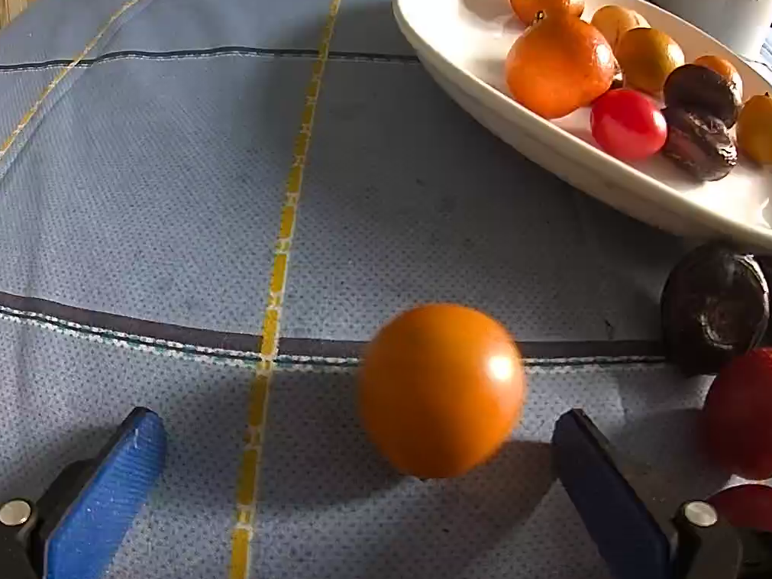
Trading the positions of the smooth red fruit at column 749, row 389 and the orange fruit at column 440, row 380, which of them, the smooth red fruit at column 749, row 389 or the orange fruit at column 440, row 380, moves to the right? the orange fruit
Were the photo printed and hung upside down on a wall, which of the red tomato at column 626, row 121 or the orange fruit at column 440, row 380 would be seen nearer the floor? the red tomato
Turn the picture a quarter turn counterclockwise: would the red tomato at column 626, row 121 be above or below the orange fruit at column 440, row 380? above
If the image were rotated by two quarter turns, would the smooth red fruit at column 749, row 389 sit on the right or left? left
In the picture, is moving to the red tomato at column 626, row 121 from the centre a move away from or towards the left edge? away from
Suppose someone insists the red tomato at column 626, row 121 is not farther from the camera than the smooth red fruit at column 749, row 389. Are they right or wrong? wrong
